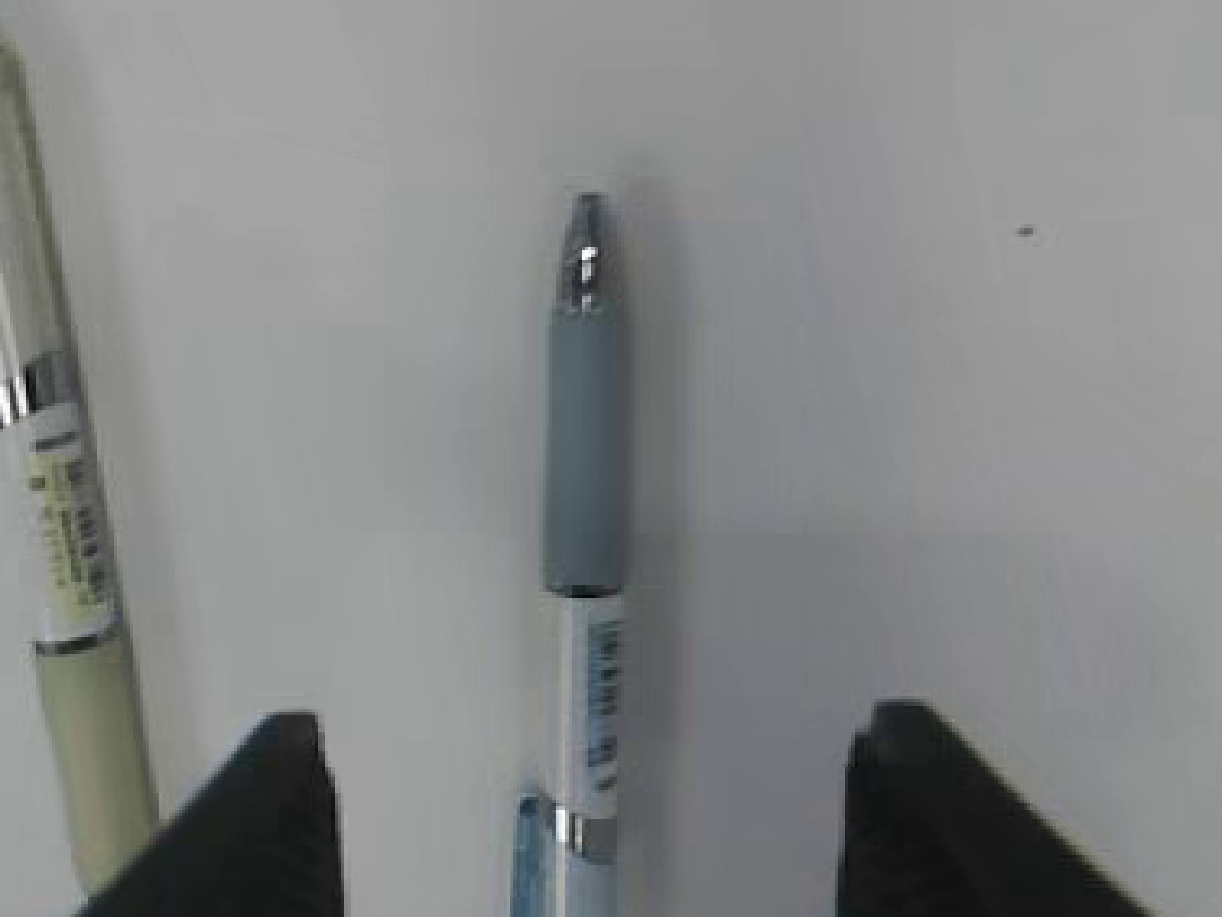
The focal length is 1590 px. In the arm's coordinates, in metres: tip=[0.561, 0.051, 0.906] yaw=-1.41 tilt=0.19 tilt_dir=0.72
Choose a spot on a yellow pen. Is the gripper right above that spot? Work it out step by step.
Yellow pen: pixel (34, 518)
Where the gripper would land: (646, 399)
Error right in the picture ≈ -0.087 m
Error up in the picture ≈ -0.017 m
Picture right, in the arm's axes = (cos(yaw), sin(yaw)) = (cos(-1.41), sin(-1.41)) = (0.160, -0.987)
Picture up, in the arm's axes = (-sin(yaw), cos(yaw)) = (0.987, 0.160)
Move = error right × picture right + error up × picture up = -0.087 × (0.160, -0.987) + (-0.017) × (0.987, 0.160) = (-0.031, 0.083) m
New position = tip + move = (0.561, 0.051) + (-0.031, 0.083) = (0.530, 0.134) m
Distance to move = √((-0.031)² + 0.083²) = 0.089 m
Lined up (within 0.02 m)? 0.089 ≥ 0.02, so no
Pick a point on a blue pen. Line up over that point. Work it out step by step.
Blue pen: pixel (583, 681)
Where the gripper would land: (646, 399)
Error right in the picture ≈ -0.008 m
Error up in the picture ≈ -0.038 m
Picture right, in the arm's axes = (cos(yaw), sin(yaw)) = (cos(-1.41), sin(-1.41)) = (0.160, -0.987)
Picture up, in the arm's axes = (-sin(yaw), cos(yaw)) = (0.987, 0.160)
Move = error right × picture right + error up × picture up = -0.008 × (0.160, -0.987) + (-0.038) × (0.987, 0.160) = (-0.039, 0.002) m
New position = tip + move = (0.561, 0.051) + (-0.039, 0.002) = (0.522, 0.053) m
Distance to move = √((-0.039)² + 0.002²) = 0.039 m
Already lined up (within 0.02 m)? 0.039 ≥ 0.02, so no
